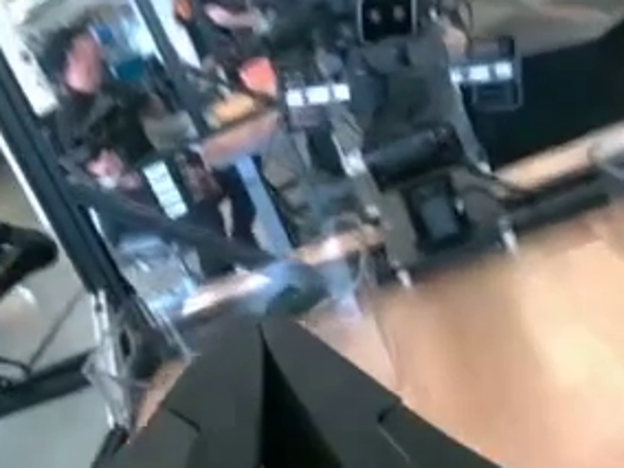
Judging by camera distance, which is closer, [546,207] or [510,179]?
[546,207]

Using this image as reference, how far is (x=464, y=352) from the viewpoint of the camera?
0.59 m

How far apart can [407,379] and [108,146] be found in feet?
5.39

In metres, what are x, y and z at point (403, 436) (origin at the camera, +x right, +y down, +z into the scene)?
(0.008, 0.019, 0.069)

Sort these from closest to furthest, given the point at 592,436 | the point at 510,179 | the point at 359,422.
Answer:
the point at 359,422, the point at 592,436, the point at 510,179

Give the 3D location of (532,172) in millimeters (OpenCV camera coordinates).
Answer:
(246, -71, 857)

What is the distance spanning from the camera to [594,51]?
96.37 inches

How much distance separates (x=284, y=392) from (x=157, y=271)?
0.75 meters

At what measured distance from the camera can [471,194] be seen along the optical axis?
78.8cm

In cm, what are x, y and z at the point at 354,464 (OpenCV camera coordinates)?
(0.3, 2.0, 6.4)

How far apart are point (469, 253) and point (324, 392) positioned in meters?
0.68

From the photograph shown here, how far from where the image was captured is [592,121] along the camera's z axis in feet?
8.32

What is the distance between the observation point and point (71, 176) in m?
0.73

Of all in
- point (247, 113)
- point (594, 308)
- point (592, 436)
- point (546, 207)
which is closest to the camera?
point (592, 436)

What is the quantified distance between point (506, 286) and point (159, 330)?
35.9 centimetres

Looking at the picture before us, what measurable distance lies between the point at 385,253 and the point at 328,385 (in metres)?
0.70

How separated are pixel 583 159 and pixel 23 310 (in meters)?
3.58

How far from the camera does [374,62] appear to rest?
0.56m

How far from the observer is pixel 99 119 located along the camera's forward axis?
2.02m

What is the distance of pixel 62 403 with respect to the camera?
0.82 meters

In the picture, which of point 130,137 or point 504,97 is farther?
point 130,137

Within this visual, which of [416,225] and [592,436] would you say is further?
[416,225]

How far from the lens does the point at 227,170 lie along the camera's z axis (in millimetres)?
2084
